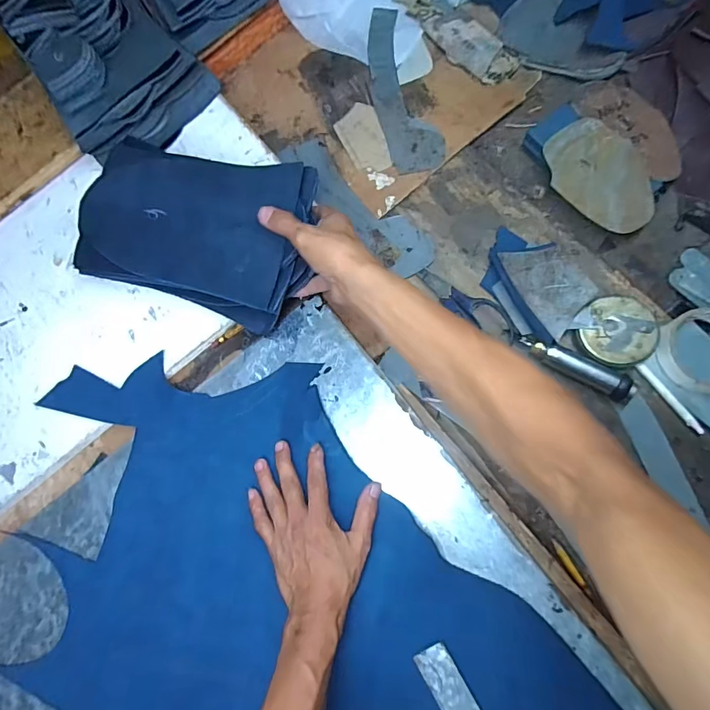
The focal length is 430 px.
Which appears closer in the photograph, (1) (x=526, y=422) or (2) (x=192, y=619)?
(1) (x=526, y=422)

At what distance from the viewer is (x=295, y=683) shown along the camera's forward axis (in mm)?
347

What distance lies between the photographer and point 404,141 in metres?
0.556

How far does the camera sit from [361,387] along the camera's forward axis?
48.0cm

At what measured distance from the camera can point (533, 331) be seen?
46.4 cm

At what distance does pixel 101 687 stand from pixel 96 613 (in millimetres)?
71

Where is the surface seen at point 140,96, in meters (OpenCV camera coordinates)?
(-0.256, -0.308, 0.510)

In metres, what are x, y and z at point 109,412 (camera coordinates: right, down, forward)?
(-0.290, 0.068, 0.506)

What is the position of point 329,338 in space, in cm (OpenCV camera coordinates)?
(-2.9, -1.9, 49.7)

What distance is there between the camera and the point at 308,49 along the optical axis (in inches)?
23.67

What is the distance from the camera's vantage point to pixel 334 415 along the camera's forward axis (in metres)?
0.477

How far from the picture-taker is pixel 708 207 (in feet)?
1.635

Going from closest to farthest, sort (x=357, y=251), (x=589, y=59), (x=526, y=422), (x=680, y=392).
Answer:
(x=526, y=422), (x=357, y=251), (x=680, y=392), (x=589, y=59)

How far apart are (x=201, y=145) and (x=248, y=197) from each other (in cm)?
15.8

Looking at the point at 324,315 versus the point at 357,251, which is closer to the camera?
the point at 357,251

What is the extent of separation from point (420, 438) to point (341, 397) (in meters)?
0.097

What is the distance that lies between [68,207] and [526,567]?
2.263ft

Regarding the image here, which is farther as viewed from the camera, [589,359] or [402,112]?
[402,112]

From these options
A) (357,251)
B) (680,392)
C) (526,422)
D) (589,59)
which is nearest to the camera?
(526,422)

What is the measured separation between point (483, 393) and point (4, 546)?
22.96 inches

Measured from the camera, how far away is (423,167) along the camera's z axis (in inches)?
21.60

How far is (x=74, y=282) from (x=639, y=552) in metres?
0.630

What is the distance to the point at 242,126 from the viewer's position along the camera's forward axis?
0.547 m
